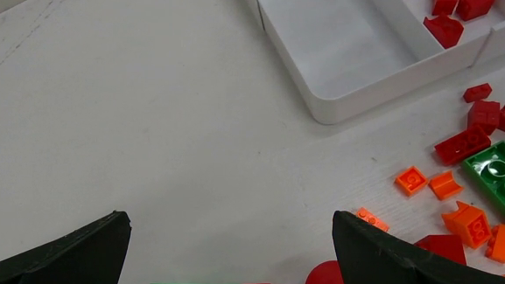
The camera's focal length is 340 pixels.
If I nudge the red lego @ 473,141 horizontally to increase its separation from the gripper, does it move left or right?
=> right
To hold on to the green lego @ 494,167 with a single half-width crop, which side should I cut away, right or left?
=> left
